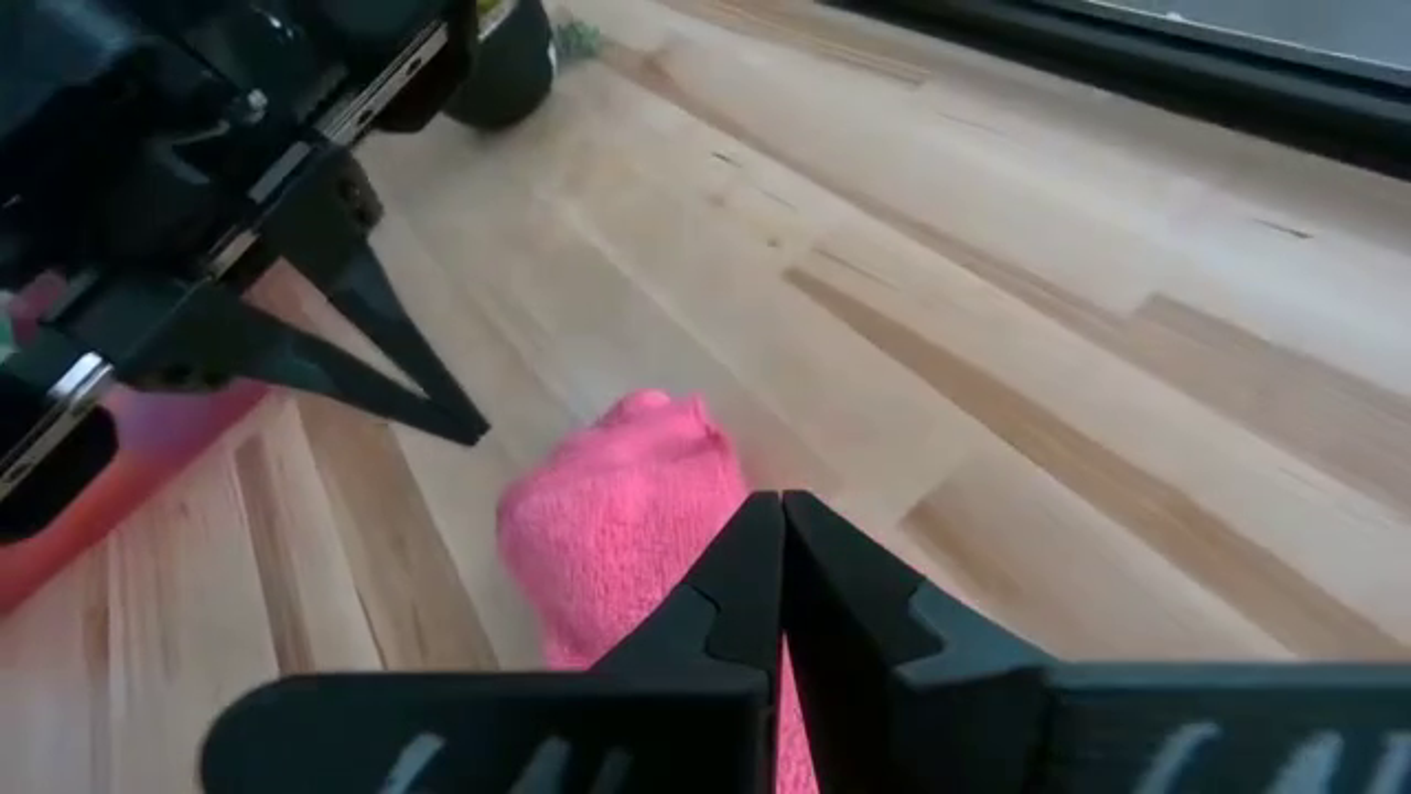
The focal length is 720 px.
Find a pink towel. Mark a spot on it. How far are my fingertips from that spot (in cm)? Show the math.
Where the fingertips would meet: at (788, 522), depth ~ 10.9 cm
Pink towel: at (614, 517), depth ~ 22.4 cm
Ahead = object depth - fingertip depth = 22.4 - 10.9 = 11.5 cm
Right of the fingertips ~ -4.4 cm
Down from the fingertips ~ 1.8 cm
Distance = sqrt(ahead**2 + right**2 + down**2) = sqrt(11.5**2 + (-4.4)**2 + 1.8**2) = 12.4 cm
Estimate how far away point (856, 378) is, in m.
0.262
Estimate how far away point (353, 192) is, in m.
0.193
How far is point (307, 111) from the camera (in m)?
0.187
